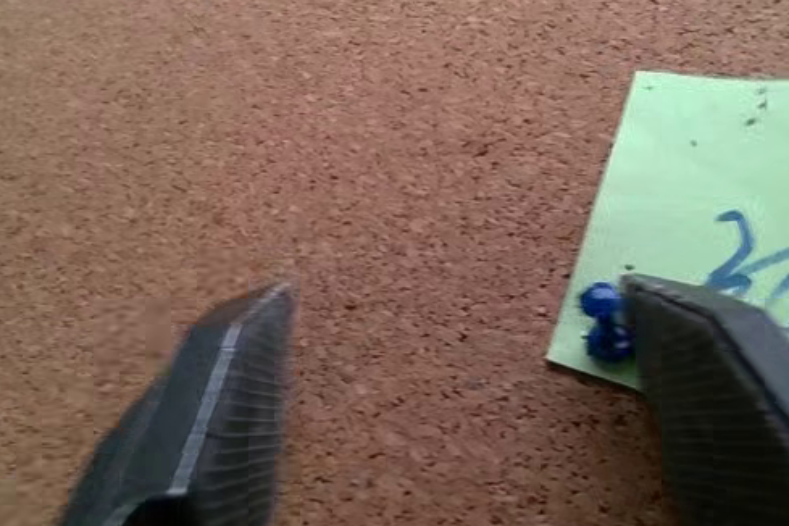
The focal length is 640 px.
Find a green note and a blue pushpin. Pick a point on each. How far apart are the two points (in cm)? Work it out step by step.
Green note: pixel (760, 225), depth ≈ 11.1 cm
Blue pushpin: pixel (602, 320), depth ≈ 10.1 cm
Difference across the image ≈ 3.5 cm
Depth difference = 11.1 − 10.1 = 1.0 cm
Distance = √(difference across the image² + depth difference²) = √(3.5² + 1.0²) = 3.6 cm
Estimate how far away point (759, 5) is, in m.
0.147
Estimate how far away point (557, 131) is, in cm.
13.3
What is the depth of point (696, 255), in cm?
11.0
